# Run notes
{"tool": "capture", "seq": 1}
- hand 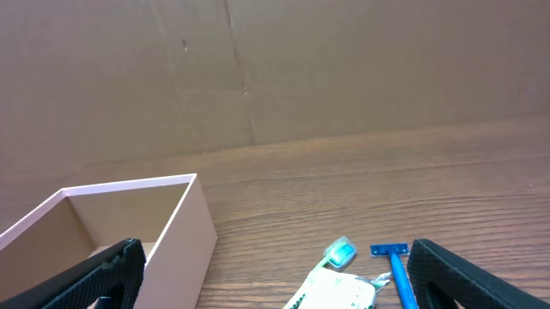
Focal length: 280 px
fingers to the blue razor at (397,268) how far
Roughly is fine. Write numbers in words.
Twenty-four centimetres
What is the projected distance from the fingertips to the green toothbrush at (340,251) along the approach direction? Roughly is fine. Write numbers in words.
Seventeen centimetres
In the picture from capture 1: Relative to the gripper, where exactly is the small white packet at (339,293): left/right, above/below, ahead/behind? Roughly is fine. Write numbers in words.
Six centimetres right; fifteen centimetres down; eleven centimetres forward
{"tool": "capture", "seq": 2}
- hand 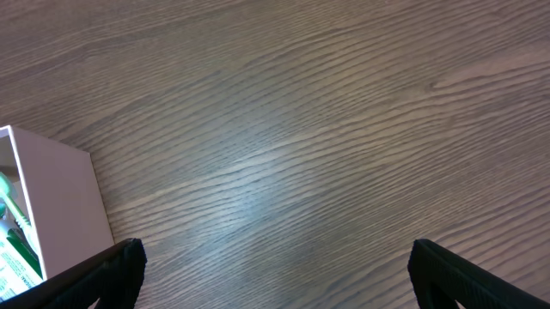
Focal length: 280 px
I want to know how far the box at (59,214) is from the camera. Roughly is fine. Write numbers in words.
Twenty-four centimetres
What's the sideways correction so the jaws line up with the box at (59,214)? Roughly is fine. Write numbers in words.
Nineteen centimetres left
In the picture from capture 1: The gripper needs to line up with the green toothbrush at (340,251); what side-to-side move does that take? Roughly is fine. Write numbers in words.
Eight centimetres right
